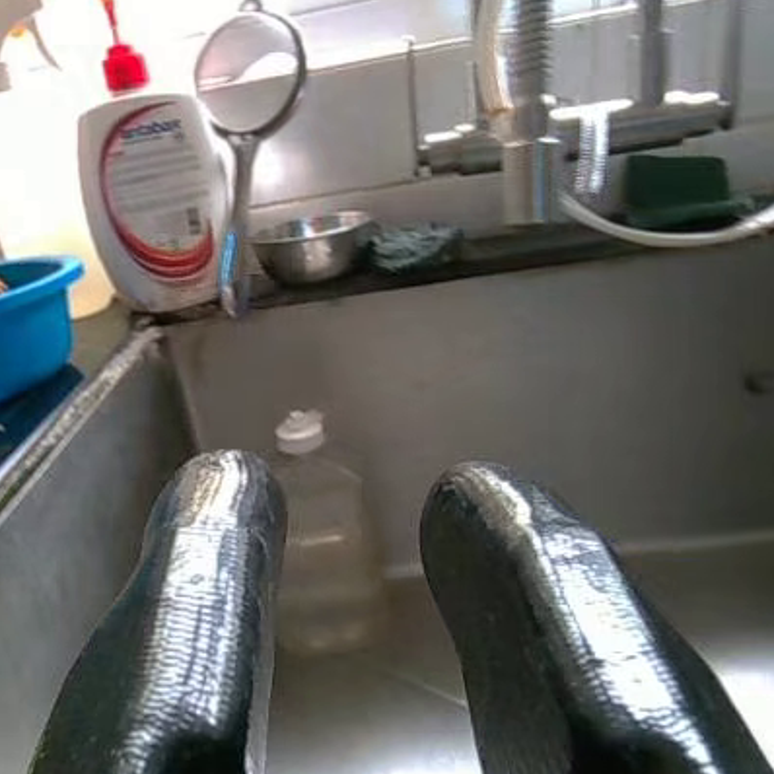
Does nudging the bottle at 331,596 on its left side, as the camera sees it, move it farther or closer, relative to the faucet?
closer
Suppose a light puff of air blows the faucet slightly toward the camera's right. Do the faucet and the bottle at 331,596 end up closer together or further apart?
further apart
Which of the bottle at 331,596 or the faucet sits with a smaller gap to the image's upper border?
the faucet
